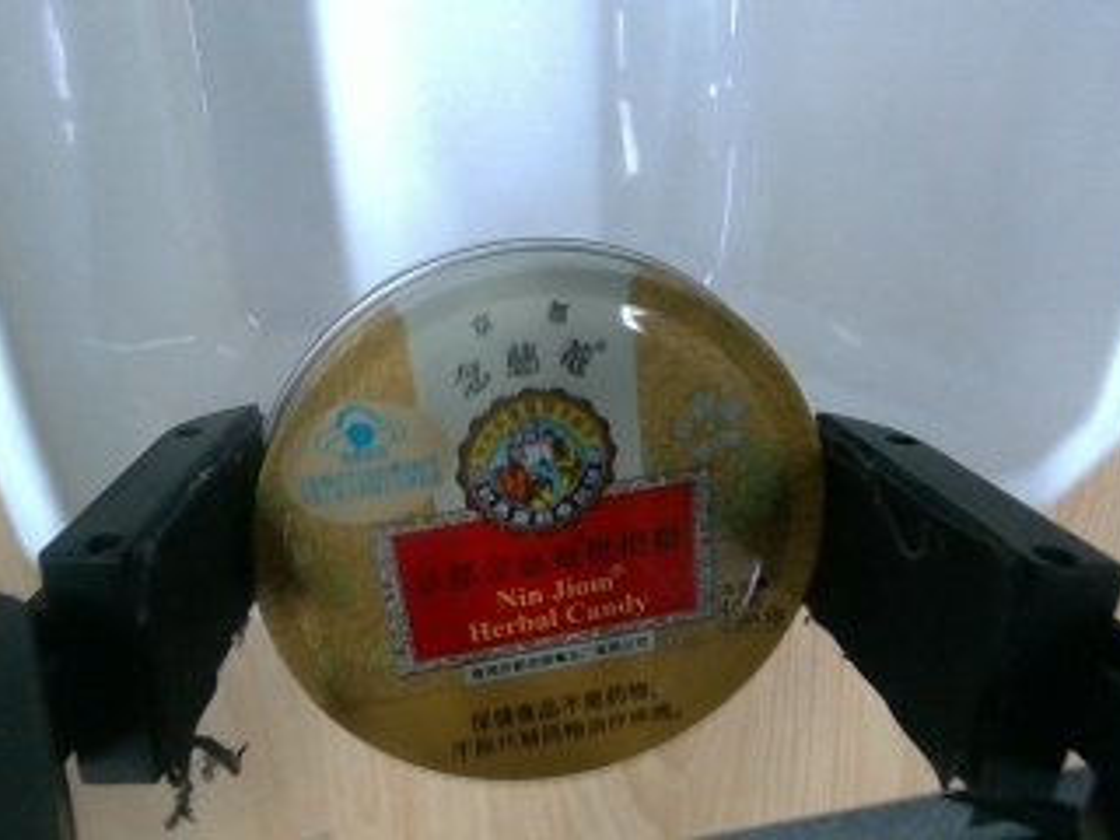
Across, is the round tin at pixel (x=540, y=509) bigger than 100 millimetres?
No.
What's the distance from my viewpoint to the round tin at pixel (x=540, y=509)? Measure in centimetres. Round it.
Around 9 centimetres.
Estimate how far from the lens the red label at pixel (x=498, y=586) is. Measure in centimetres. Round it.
Maybe 9 centimetres.
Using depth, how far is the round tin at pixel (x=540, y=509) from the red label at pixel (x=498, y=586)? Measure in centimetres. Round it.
~1 centimetre
